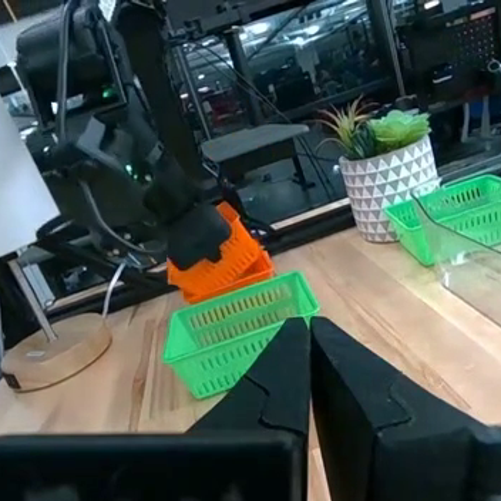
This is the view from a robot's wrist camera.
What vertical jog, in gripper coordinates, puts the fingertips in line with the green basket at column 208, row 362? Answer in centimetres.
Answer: down 18.2 cm
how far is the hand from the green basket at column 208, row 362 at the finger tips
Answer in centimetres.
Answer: approx. 32.9 cm
